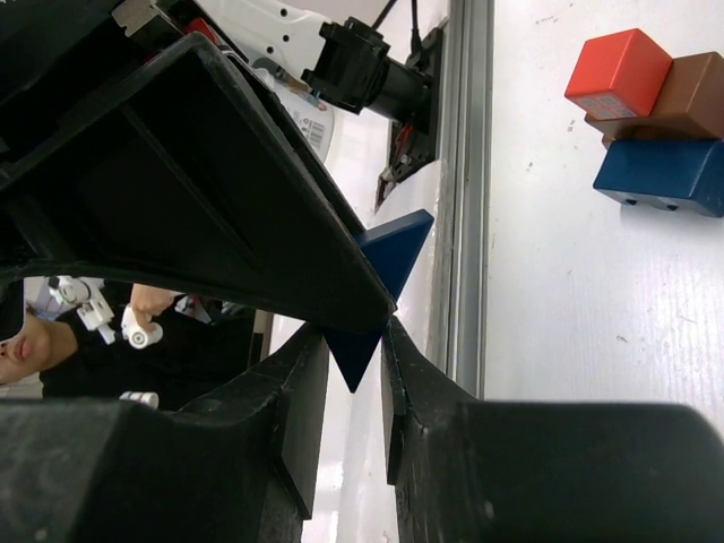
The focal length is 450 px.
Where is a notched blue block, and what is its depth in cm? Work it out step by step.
Position in the image: (662, 174)
Opposite edges: (658, 140), (658, 207)
Span in the image = 207 - 140 = 67 px
Physical span: about 3.5 cm
Distance from the camera = focal length * physical span / span in the image = 450 * 3.5 / 67 = 23.5 cm
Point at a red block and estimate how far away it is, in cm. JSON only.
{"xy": [619, 70], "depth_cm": 19.8}
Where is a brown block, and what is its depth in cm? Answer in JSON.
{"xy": [684, 95], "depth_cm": 19.9}
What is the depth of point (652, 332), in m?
0.236
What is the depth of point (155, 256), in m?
0.113
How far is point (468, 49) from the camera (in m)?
0.488
